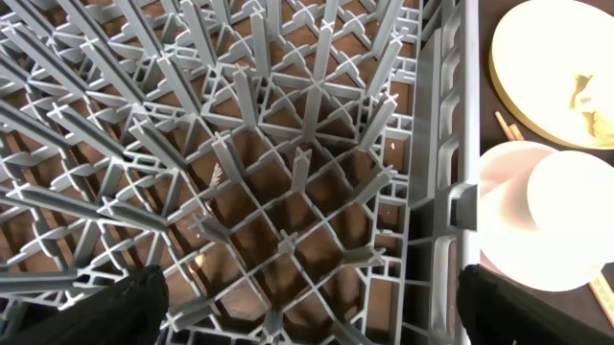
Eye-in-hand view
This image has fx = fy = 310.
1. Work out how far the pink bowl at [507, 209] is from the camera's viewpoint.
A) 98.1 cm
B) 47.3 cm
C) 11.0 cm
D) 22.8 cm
D) 22.8 cm
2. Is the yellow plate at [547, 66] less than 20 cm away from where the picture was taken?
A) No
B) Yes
A) No
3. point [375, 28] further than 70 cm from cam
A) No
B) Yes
A) No
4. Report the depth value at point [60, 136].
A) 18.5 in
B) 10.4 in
B) 10.4 in
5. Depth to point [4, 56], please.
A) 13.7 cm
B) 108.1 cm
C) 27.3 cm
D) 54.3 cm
C) 27.3 cm
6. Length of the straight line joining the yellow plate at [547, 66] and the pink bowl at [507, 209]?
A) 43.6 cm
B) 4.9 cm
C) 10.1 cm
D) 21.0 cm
D) 21.0 cm
